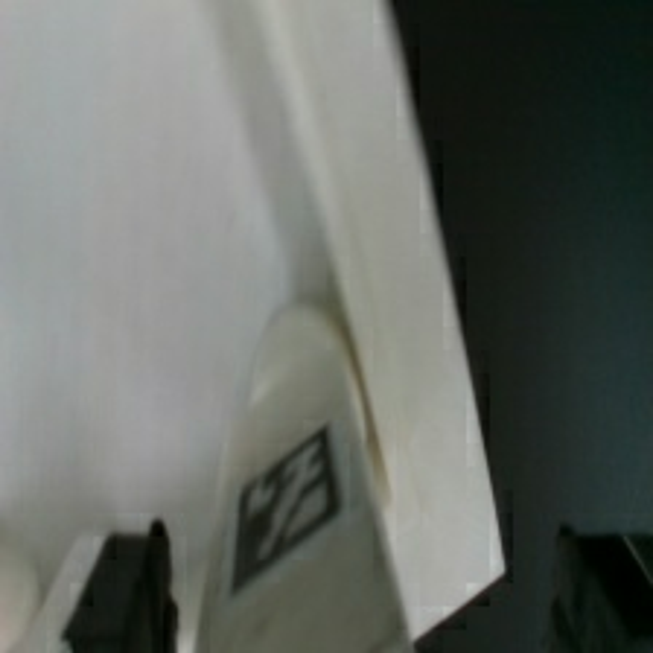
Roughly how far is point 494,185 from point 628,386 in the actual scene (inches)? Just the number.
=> 2.6
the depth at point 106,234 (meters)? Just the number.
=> 0.136
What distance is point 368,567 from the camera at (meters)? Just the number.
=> 0.068
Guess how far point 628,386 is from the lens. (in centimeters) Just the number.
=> 16.1
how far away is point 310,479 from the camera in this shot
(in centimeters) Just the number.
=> 8.6
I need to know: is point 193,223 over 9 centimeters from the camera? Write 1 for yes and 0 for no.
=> 1
